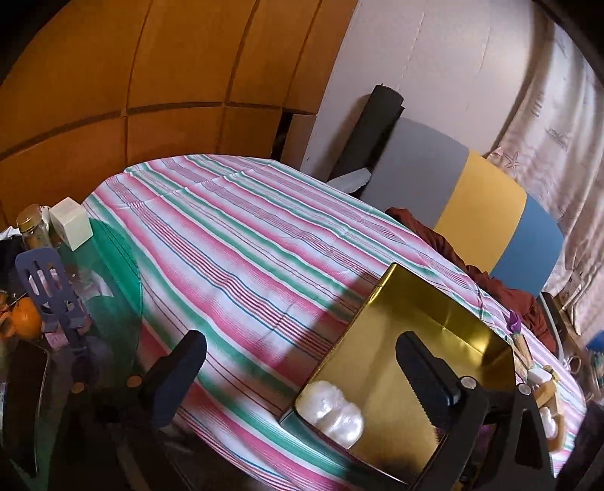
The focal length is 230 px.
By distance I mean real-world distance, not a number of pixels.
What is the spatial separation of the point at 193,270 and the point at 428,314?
1.190ft

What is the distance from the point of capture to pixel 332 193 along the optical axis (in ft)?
1.985

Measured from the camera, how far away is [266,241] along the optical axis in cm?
37.6

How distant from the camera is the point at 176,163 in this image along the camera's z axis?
0.530m

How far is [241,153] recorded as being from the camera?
90.7 centimetres

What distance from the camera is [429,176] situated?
0.881 metres

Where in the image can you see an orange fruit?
(24, 316)

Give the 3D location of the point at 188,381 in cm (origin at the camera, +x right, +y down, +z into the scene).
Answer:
(-4.8, 5.1, 8.4)

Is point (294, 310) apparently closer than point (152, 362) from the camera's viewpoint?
No

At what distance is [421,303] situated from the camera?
334mm

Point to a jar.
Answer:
[33, 230]

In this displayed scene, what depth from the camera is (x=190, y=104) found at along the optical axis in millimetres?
543

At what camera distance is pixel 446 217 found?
2.921 ft

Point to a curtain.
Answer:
(559, 124)

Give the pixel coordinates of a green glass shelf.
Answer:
(113, 286)

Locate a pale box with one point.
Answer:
[71,223]

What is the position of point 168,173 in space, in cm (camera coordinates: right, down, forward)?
(-32.7, -22.6, 47.9)

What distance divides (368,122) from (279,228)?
3.134 ft

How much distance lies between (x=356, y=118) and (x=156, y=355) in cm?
143.2

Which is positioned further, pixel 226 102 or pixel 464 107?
pixel 464 107

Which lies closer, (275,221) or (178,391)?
(178,391)

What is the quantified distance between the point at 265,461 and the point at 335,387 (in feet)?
0.312
